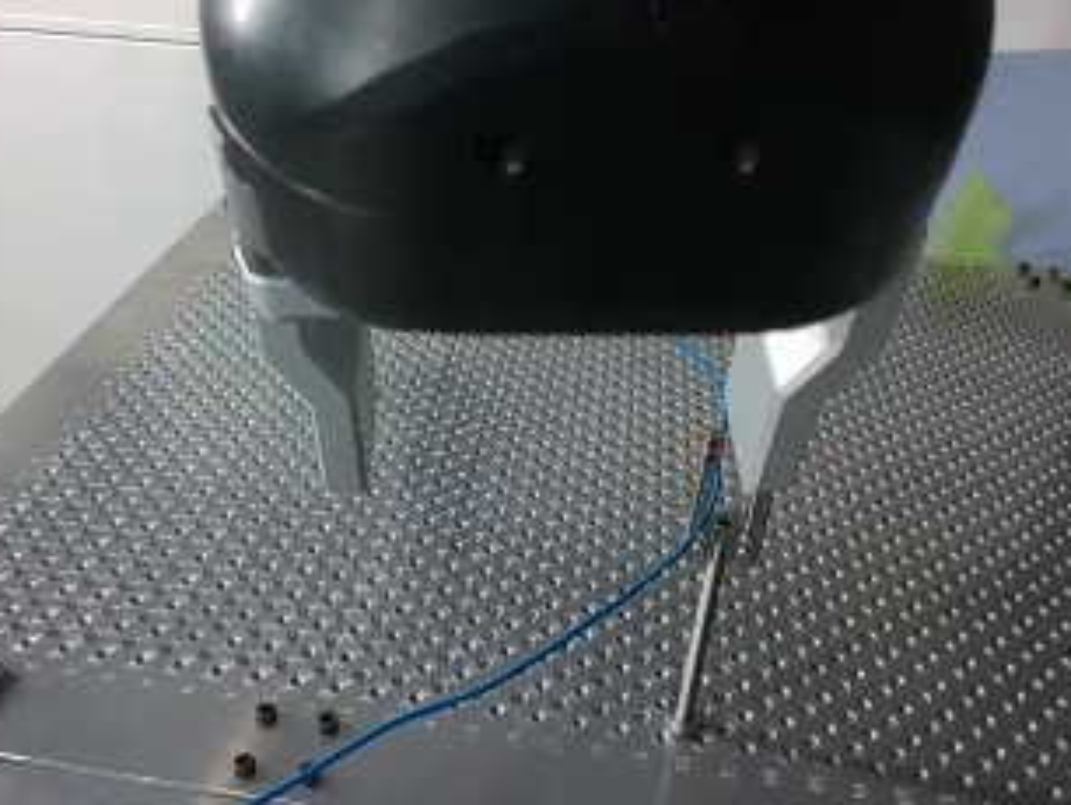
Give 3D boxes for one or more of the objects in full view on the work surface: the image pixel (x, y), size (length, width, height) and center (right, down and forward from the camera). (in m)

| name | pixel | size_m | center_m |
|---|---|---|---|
| silver metal rod | [684, 722] | [0.012, 0.010, 0.104] | [0.075, 0.112, 0.492] |

